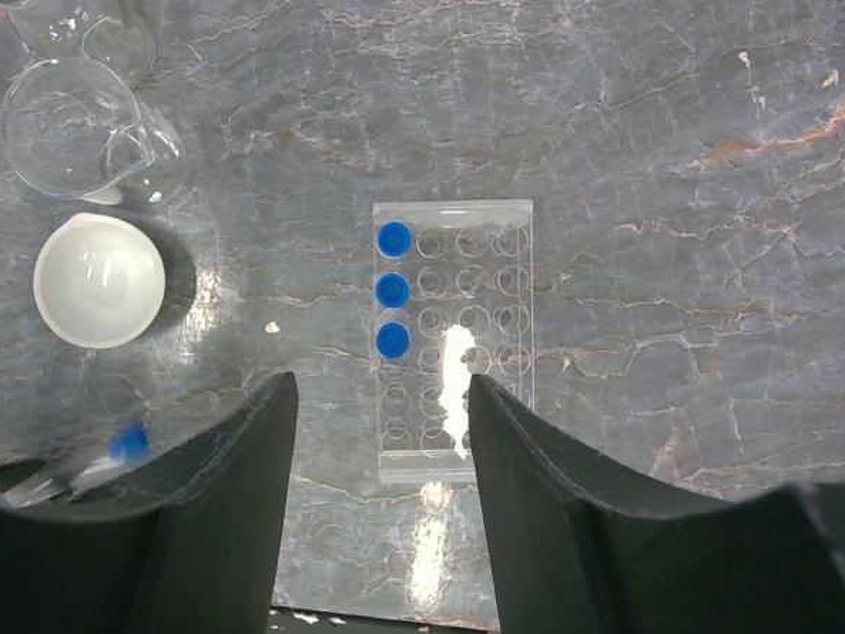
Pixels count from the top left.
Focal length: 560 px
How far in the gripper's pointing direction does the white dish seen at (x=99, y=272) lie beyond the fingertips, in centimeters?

11.5 cm.

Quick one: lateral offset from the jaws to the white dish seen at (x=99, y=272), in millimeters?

Left 144 mm.

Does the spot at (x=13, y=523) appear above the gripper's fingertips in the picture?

No.

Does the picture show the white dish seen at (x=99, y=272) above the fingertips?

Yes.

